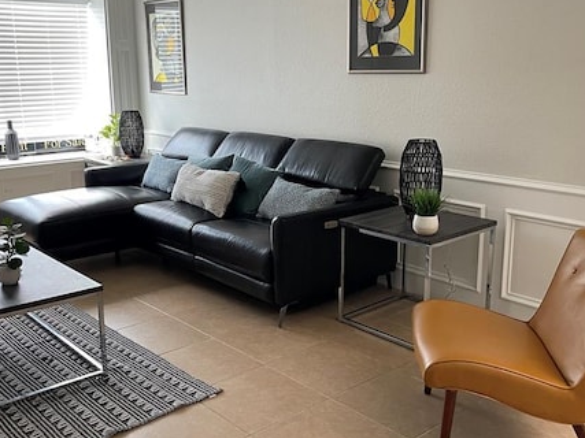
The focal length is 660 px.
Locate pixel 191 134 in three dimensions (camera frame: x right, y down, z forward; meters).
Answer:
(-0.81, -0.67, 5.22)

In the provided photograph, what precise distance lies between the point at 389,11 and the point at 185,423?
8.34 ft

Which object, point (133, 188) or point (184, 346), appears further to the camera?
point (133, 188)

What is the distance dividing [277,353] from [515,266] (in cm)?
134

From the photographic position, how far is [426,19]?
365 centimetres

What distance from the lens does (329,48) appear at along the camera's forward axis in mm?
4252

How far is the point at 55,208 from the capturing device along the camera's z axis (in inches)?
170

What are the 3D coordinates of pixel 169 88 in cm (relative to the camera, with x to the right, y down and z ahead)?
(-109, -116, 579)

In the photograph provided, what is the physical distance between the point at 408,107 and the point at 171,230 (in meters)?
1.65

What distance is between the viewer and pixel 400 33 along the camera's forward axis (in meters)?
3.79

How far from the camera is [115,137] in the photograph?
5.77 metres

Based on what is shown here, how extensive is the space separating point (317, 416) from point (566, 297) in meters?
1.07

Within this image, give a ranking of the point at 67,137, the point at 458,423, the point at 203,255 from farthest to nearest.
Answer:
the point at 67,137 > the point at 203,255 > the point at 458,423

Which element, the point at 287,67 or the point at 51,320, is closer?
the point at 51,320

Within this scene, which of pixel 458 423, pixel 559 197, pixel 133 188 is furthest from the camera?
pixel 133 188

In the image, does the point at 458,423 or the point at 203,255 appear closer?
the point at 458,423

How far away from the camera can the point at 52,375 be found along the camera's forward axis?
3.02 metres

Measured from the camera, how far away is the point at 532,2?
126 inches

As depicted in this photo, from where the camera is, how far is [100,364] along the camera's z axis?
3114 mm

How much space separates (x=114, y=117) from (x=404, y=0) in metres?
3.12

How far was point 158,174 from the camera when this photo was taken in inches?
194

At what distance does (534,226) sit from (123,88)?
13.6 ft

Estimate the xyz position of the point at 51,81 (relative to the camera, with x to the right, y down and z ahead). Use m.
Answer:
(-2.21, -1.26, 5.96)
